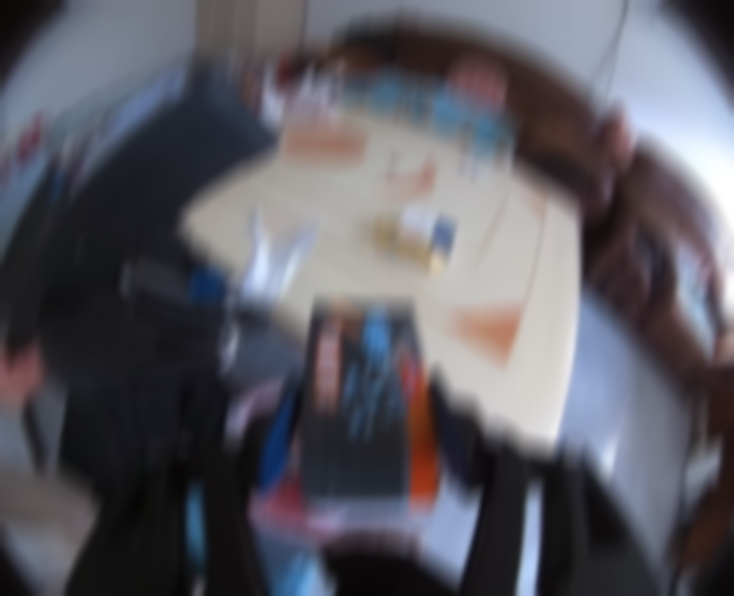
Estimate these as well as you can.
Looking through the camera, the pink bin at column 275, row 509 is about 36 cm away.
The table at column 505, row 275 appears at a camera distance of 41 cm.
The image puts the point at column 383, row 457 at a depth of 9 cm.
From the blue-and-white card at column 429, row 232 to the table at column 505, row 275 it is 14 cm.
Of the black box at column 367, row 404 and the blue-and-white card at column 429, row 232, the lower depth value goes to the black box.
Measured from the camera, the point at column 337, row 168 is 52 cm away.
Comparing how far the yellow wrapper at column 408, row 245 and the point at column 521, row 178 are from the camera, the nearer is the yellow wrapper at column 408, row 245.
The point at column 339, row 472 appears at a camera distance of 8 cm.
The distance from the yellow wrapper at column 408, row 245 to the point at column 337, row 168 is 27 cm.
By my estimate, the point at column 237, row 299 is 17 cm from the camera.
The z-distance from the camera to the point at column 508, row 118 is 116 cm.
